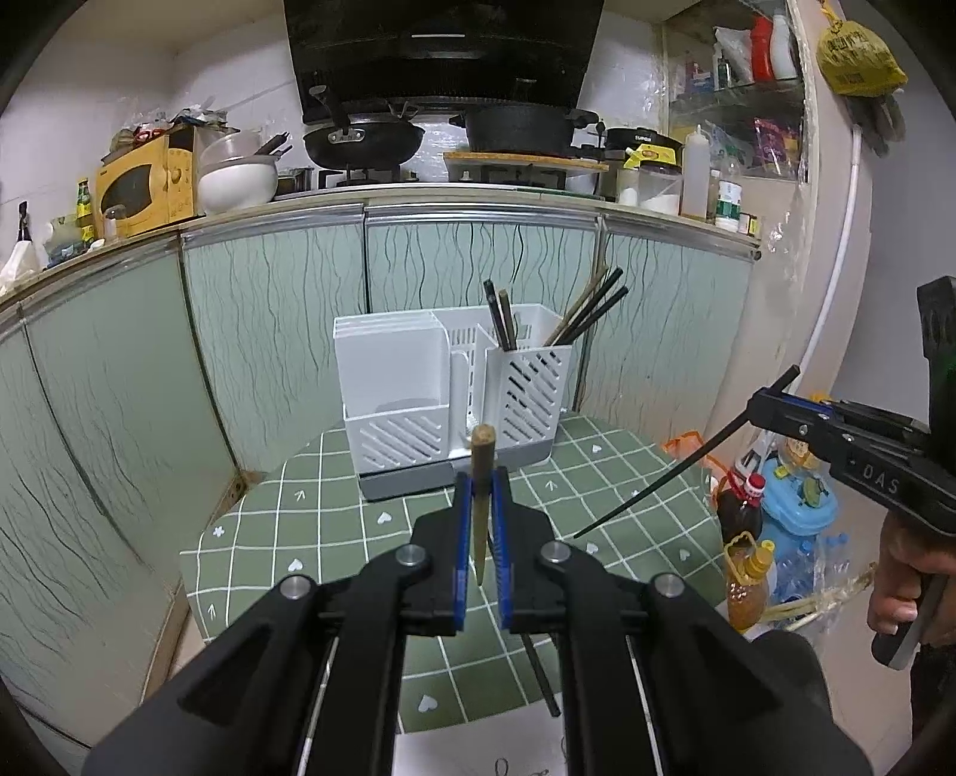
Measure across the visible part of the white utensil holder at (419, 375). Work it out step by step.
Actual size ≈ 23.5 cm
Edges: (343, 402), (564, 385)
Apparent size = √((564 - 343)² + (402 - 385)²) = 222 px
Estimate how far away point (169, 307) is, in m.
0.572
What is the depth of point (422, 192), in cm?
59.3
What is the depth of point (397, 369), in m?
0.347
